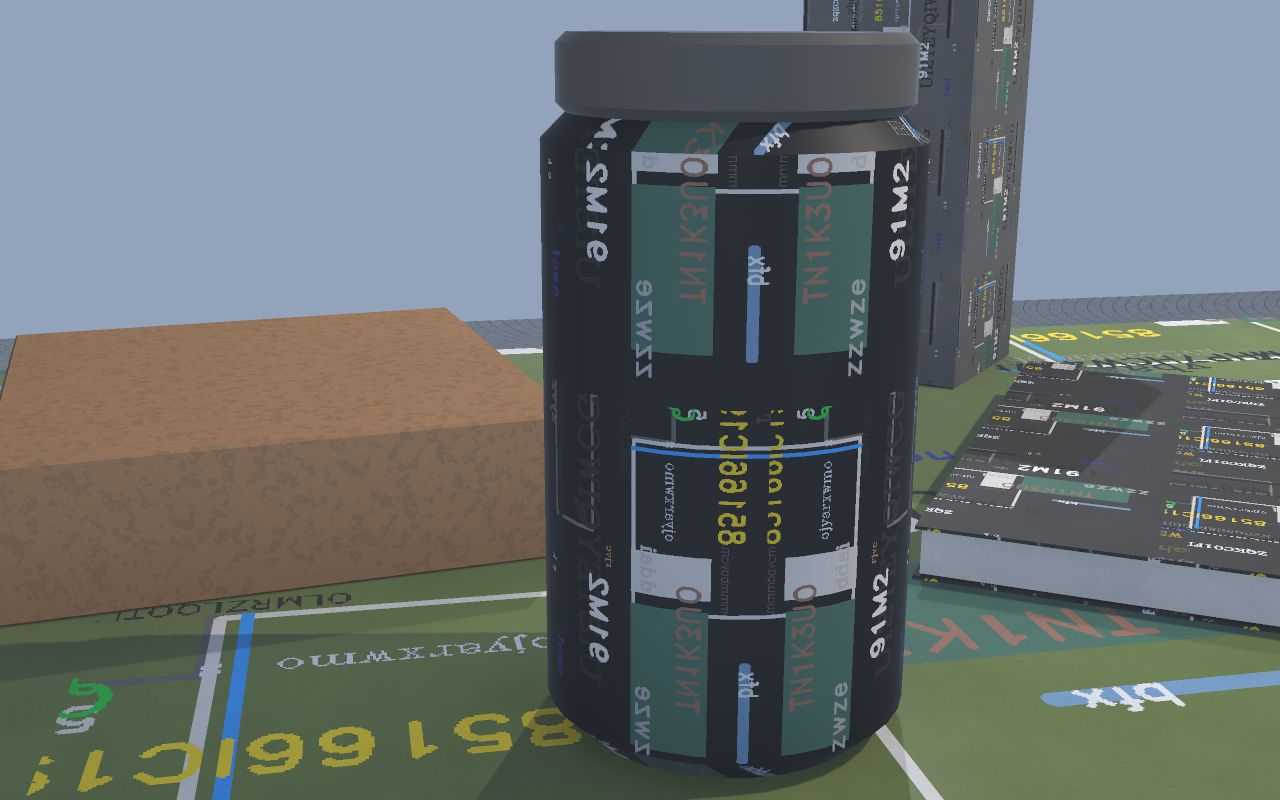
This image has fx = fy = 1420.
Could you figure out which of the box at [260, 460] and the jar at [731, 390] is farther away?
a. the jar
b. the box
b.
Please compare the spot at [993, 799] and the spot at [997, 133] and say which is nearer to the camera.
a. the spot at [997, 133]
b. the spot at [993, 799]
b.
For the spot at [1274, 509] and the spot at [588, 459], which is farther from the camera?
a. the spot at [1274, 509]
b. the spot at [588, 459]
a.
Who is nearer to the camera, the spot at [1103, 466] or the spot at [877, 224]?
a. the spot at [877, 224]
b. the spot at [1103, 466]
a.
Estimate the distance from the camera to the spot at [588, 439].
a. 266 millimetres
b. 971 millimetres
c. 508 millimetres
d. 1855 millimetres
a.
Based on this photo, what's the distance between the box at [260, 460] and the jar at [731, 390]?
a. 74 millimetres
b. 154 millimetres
b.
